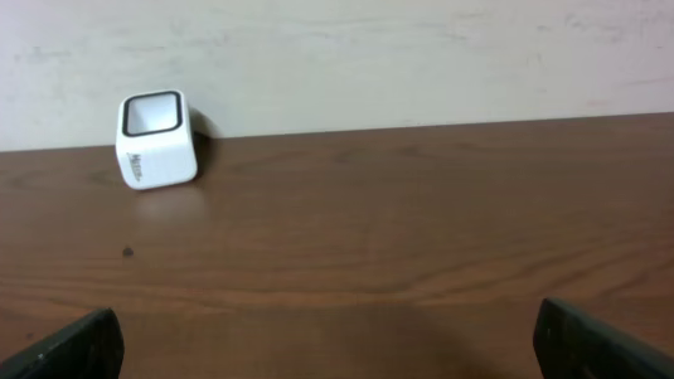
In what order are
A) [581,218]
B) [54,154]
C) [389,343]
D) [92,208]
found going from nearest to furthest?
[389,343] < [581,218] < [92,208] < [54,154]

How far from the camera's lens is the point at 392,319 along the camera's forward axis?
0.300 metres

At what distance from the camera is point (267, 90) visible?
0.563 meters

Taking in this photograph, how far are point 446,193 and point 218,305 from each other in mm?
258

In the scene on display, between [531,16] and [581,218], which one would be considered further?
[531,16]

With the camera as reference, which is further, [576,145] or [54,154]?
[54,154]

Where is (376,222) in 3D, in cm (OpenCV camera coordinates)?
(3.8, 3.2, 40.3)

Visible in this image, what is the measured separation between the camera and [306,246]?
37.8 cm

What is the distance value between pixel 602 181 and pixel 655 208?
0.057m

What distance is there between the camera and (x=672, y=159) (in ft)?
1.559

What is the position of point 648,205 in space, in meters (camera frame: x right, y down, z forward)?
(0.299, 0.016, 0.402)

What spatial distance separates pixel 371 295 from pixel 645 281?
21.0 centimetres

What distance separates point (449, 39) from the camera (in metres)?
0.529

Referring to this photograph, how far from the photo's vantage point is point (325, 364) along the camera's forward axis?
0.270 meters

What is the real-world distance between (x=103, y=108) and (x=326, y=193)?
0.369 meters

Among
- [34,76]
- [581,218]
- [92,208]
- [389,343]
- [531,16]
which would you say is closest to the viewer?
[389,343]

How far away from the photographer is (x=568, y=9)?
0.510m

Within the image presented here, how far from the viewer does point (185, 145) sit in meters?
0.463

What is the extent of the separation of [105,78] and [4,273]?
29.8cm

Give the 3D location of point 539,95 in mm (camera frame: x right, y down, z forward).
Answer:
(277, -129, 568)

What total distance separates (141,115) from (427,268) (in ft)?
1.268

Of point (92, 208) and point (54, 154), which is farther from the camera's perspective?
point (54, 154)

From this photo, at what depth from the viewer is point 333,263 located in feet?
1.165
